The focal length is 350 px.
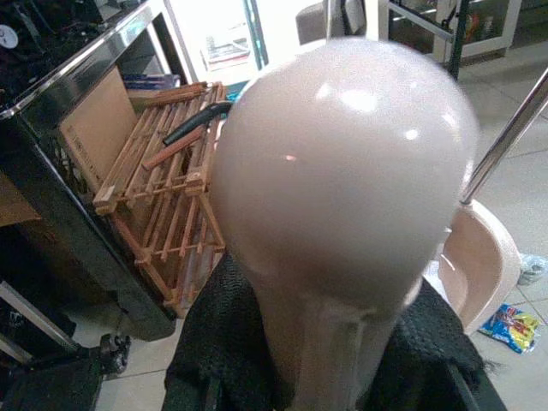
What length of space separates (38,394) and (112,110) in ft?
2.429

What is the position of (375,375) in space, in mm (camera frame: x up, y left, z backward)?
(-30, -17, -61)

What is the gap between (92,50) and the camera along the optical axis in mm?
867

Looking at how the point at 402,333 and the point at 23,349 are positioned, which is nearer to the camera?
the point at 402,333

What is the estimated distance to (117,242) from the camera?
0.775 m

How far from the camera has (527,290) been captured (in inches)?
34.02

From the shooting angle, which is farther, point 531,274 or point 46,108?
point 531,274

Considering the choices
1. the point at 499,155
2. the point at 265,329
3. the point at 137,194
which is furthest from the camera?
the point at 137,194

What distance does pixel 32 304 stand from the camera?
86.1 centimetres

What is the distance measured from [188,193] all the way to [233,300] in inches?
26.11

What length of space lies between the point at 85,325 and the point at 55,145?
0.634m

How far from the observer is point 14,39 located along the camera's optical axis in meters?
0.805

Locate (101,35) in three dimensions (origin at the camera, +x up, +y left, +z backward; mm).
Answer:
(448, 463, -918)

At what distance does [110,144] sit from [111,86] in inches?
8.39

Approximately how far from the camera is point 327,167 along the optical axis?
0.053 m

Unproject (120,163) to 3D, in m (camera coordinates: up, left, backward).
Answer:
(0.102, 0.377, -0.840)

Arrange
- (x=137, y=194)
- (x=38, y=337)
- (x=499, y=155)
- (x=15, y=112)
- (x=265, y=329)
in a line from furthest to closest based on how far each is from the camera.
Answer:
(x=38, y=337), (x=137, y=194), (x=15, y=112), (x=499, y=155), (x=265, y=329)

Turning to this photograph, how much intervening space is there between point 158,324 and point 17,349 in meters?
0.339

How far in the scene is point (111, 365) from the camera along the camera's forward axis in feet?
2.882

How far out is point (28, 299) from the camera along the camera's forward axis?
2.828 ft

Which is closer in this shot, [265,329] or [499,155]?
[265,329]

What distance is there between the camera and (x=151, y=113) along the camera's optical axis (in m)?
1.040

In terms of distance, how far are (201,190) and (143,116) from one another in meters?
0.449
